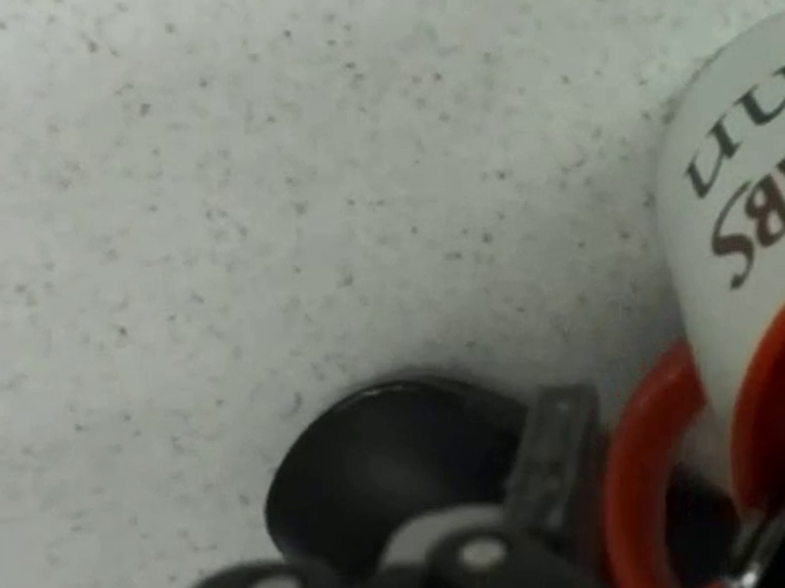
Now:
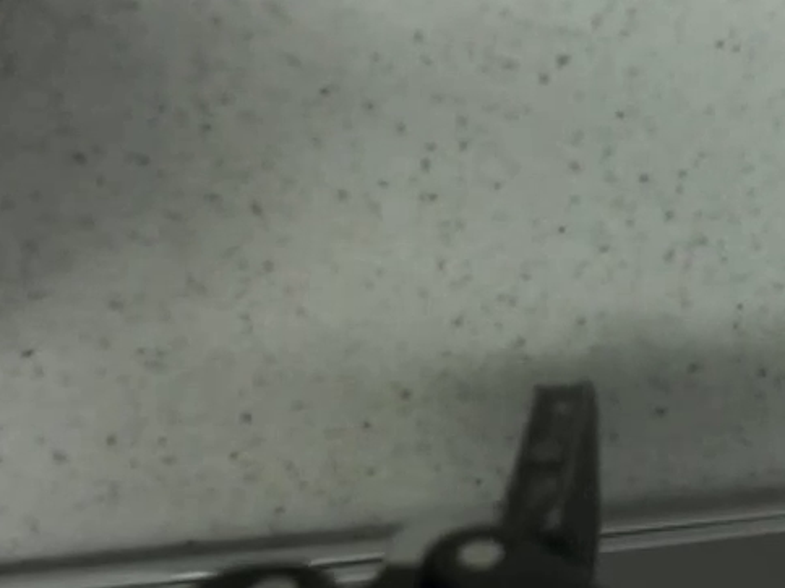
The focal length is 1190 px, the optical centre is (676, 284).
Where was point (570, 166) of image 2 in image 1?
out of view
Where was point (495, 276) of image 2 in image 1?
out of view
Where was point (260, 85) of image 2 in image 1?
out of view
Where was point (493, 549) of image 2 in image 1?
on the gripper
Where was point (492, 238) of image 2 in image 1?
out of view
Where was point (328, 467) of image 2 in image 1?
out of view
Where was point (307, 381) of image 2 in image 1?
out of view
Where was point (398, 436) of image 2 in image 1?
out of view
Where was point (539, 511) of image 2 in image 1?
on the gripper
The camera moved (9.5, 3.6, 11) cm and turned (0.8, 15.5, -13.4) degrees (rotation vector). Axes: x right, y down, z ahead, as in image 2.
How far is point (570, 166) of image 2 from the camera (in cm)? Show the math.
Same point in image 1: out of view, so can't triangulate
Depth by eye ≈ 20.6 cm
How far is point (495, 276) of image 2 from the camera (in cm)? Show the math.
Same point in image 1: out of view, so can't triangulate
Depth by eye ≈ 21.2 cm
